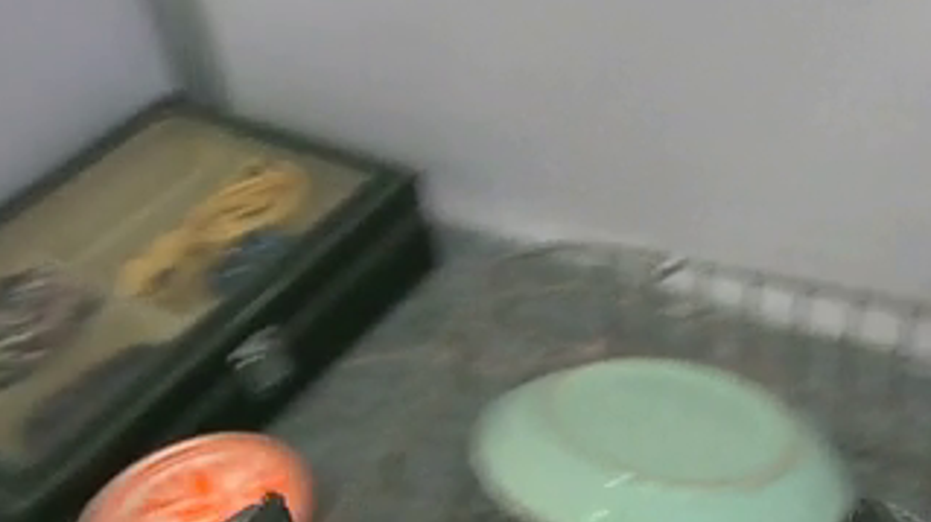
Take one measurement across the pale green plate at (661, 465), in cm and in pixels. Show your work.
Physical size ≈ 19.5 cm
Edge pixels: (474, 465), (841, 465)
Apparent size = 841 − 474 = 367 px
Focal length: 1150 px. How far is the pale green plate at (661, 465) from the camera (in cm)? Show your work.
Distance from the camera = focal length × physical size ÷ apparent size = 1150 × 19.5 ÷ 367 = 61.1 cm
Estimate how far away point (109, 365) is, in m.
0.657
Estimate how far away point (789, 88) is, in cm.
65.6
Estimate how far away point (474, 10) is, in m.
0.731
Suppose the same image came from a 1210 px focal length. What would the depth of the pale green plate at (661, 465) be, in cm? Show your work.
Distance from the camera = focal length × physical size ÷ apparent size = 1210 × 19.5 ÷ 367 = 64.3 cm
